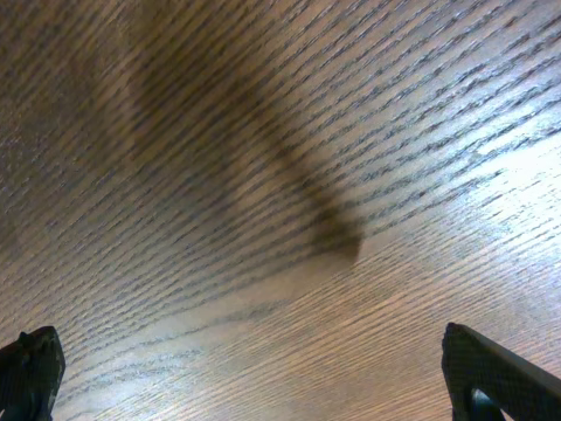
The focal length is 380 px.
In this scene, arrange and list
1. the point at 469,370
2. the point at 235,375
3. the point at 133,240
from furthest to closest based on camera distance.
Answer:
the point at 235,375, the point at 133,240, the point at 469,370

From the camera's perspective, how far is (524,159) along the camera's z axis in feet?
0.346

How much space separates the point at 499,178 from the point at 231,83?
7.6cm

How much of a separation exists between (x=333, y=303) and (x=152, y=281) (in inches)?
2.38

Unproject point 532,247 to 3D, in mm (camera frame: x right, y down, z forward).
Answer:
(75, 11, 120)

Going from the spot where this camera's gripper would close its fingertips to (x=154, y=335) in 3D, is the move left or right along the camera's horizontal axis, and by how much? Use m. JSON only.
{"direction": "left", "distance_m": 0.036}

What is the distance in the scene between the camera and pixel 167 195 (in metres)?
0.106

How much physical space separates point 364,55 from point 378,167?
0.029 m

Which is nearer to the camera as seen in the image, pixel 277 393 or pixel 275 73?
pixel 275 73

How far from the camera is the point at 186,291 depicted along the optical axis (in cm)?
12.4

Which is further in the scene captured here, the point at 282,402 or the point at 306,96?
the point at 282,402

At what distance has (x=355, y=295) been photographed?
12.7 centimetres

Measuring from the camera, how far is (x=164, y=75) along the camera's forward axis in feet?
0.293

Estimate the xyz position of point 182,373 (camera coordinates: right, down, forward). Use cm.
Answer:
(-3.8, 6.4, 14.5)

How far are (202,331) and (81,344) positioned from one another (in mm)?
48

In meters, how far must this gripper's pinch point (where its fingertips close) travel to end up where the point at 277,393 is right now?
0.071

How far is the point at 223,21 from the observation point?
0.277ft

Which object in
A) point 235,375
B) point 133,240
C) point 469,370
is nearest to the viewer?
point 469,370

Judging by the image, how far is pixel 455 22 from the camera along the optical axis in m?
0.088

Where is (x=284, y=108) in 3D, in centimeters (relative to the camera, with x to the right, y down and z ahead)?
(0.1, -2.5, 9.5)

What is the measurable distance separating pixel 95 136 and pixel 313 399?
5.07 inches

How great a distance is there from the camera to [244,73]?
0.090m

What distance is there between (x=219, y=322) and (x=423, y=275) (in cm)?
6.9

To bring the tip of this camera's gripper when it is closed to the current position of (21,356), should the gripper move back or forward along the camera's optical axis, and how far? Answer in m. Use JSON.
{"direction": "back", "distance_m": 0.017}

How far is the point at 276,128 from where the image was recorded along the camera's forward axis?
97 mm

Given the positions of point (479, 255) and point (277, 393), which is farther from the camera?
point (277, 393)

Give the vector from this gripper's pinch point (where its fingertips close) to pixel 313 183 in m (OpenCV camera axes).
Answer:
(0.019, -0.042, 0.011)
